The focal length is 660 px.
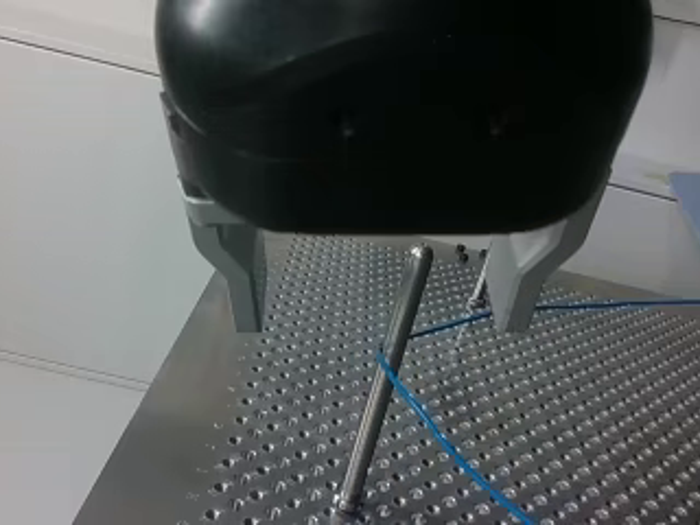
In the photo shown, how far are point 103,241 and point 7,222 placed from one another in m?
0.193

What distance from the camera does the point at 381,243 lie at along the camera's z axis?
2.482ft

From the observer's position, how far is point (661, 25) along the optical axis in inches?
52.95

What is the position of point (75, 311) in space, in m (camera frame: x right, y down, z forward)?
(-0.584, 0.105, 1.400)

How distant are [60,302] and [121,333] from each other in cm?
14.0

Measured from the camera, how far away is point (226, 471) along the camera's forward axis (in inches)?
14.37

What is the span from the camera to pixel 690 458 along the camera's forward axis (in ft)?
1.634

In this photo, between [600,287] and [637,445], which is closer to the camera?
[637,445]

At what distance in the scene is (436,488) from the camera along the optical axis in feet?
1.300

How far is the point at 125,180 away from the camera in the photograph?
1.274 metres

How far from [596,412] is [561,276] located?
0.293 meters

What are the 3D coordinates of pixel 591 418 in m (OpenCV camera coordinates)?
(0.186, 0.121, 0.516)

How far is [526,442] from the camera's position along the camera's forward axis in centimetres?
46.3

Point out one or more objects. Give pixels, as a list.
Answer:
- upright post (383, 383)

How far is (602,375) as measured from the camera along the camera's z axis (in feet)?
1.935

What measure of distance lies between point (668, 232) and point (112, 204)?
1058mm

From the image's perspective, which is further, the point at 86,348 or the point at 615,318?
the point at 86,348

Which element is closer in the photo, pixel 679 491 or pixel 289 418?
pixel 289 418
